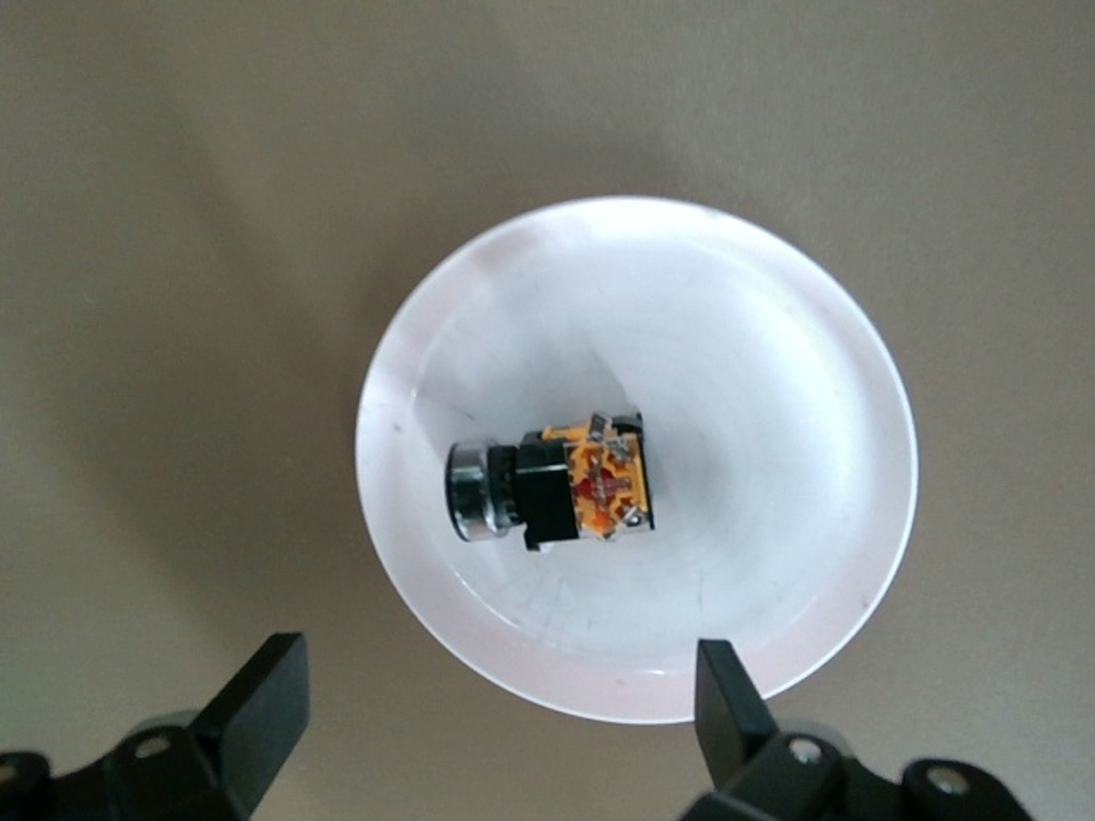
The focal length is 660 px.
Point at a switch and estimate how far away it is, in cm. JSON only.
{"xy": [551, 483], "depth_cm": 21.1}
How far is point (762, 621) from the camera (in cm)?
23.6
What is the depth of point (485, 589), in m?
0.254
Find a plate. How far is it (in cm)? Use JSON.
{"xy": [772, 344], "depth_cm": 21.2}
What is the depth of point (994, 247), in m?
0.200
